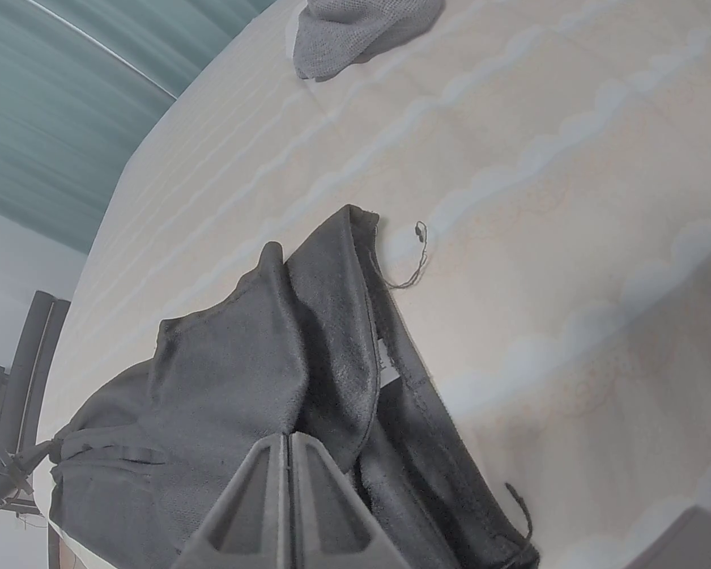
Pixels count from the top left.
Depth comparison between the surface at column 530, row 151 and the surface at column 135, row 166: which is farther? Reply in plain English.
Seen from the camera, of the surface at column 530, row 151 and the surface at column 135, row 166 the further one is the surface at column 135, row 166.

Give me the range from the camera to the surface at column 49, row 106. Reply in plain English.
The distance between the lens and the surface at column 49, row 106 is 0.835 m.

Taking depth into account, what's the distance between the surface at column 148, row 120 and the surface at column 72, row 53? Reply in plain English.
The distance separating the surface at column 148, row 120 and the surface at column 72, row 53 is roughly 0.537 m.

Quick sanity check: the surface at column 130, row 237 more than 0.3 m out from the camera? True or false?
True.

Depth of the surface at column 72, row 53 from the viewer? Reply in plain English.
The surface at column 72, row 53 lies at roughly 0.719 m from the camera.

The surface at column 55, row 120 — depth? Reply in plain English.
The camera sees the surface at column 55, row 120 at a depth of 0.910 m.

